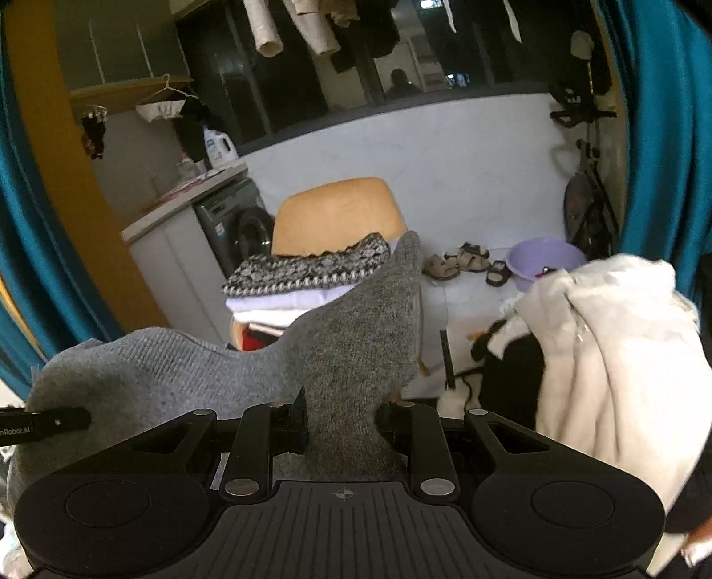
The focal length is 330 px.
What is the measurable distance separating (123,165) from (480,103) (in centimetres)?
188.9

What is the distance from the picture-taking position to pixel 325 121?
1.693 meters

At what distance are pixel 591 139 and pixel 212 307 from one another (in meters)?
2.186

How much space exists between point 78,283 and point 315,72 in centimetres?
155.4

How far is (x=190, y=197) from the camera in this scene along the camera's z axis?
57.27 inches

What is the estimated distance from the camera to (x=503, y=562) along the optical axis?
0.034m

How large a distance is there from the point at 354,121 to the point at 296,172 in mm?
501

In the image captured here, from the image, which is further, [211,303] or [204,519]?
[211,303]

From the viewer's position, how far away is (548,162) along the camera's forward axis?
4.910 ft

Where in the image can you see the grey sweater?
(347,339)

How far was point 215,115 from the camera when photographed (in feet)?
5.518

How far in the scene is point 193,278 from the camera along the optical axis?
1.457 m

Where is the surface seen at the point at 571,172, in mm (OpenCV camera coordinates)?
(1350, -807, 1465)

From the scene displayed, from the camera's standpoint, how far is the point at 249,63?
1479mm

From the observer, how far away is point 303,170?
197.9 cm

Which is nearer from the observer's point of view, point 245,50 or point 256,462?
point 256,462

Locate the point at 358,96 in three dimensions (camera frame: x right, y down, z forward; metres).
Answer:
(0.115, -1.190, 1.581)

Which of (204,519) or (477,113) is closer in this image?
(204,519)
